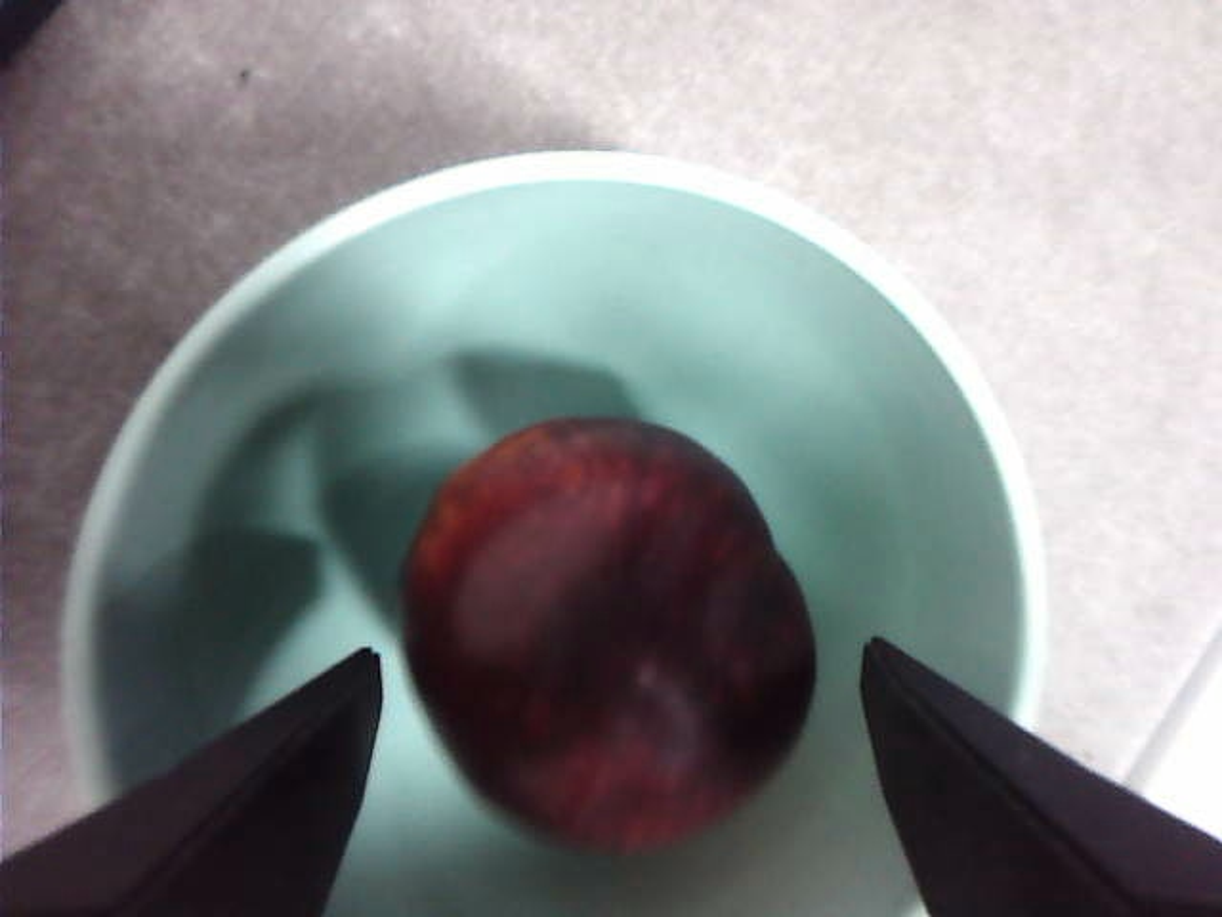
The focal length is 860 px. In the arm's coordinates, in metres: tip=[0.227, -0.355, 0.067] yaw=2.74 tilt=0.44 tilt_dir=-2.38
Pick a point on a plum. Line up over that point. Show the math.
Plum: pixel (606, 650)
Where the gripper would land: (632, 668)
Offset right in the image ≈ -0.007 m
Offset up in the image ≈ 0.006 m
Image right, in the arm's axes = (cos(yaw), sin(yaw)) = (cos(2.74), sin(2.74)) = (-0.920, 0.391)
Image up, in the arm's axes = (-sin(yaw), cos(yaw)) = (-0.391, -0.920)
Move = offset right * image right + offset up * image up = -0.007 * (-0.920, 0.391) + 0.006 * (-0.391, -0.920) = (0.004, -0.008) m
New position = tip + move = (0.227, -0.355) + (0.004, -0.008) = (0.231, -0.363) m
Length of the move = sqrt(0.004^2 + (-0.008)^2) = 0.009 m
Lined up to begin with (within 0.02 m)? 0.009 < 0.02, so yes
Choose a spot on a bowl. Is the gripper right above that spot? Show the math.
Bowl: pixel (575, 172)
Where the gripper would land: (632, 668)
Offset right in the image ≈ -0.011 m
Offset up in the image ≈ 0.064 m
Image right, in the arm's axes = (cos(yaw), sin(yaw)) = (cos(2.74), sin(2.74)) = (-0.920, 0.391)
Image up, in the arm's axes = (-sin(yaw), cos(yaw)) = (-0.391, -0.920)
Move = offset right * image right + offset up * image up = -0.011 * (-0.920, 0.391) + 0.064 * (-0.391, -0.920) = (-0.015, -0.063) m
New position = tip + move = (0.227, -0.355) + (-0.015, -0.063) = (0.212, -0.418) m
Length of the move = sqrt((-0.015)^2 + (-0.063)^2) = 0.065 m
Lined up (within 0.02 m)? 0.065 >= 0.02, so no
